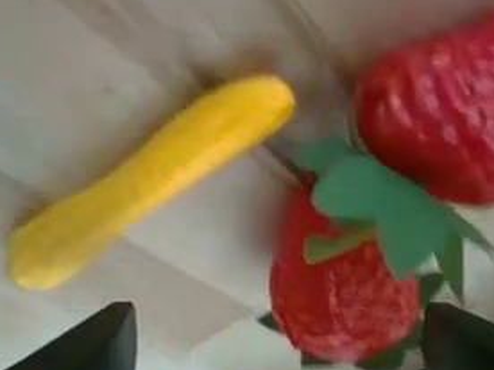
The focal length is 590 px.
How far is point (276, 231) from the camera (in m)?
0.14
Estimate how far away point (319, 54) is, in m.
0.10
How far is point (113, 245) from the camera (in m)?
0.13
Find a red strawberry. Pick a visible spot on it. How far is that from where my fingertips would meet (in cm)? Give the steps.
Where the fingertips would meet: at (298, 329), depth ≈ 10.9 cm
Red strawberry: at (448, 99), depth ≈ 9.8 cm
Ahead = object depth - fingertip depth = 9.8 - 10.9 = -1.1 cm
Right of the fingertips ≈ 2.4 cm
Down from the fingertips ≈ -4.0 cm
Straight-line distance = sqrt(ahead^2 + right^2 + down^2) = sqrt((-1.1)^2 + 2.4^2 + (-4.0)^2) = 4.8 cm
